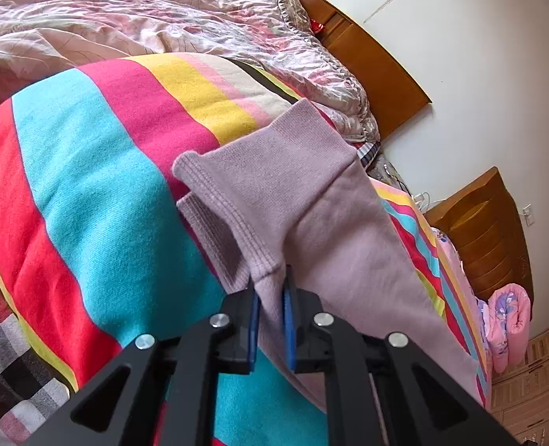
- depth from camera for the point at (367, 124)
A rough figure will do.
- 1201mm.
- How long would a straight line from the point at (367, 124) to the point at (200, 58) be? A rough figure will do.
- 1229mm.
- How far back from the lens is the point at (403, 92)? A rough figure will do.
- 1154mm.
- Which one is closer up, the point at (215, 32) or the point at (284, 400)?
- The point at (284, 400).
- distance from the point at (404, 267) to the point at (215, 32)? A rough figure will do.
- 888mm.
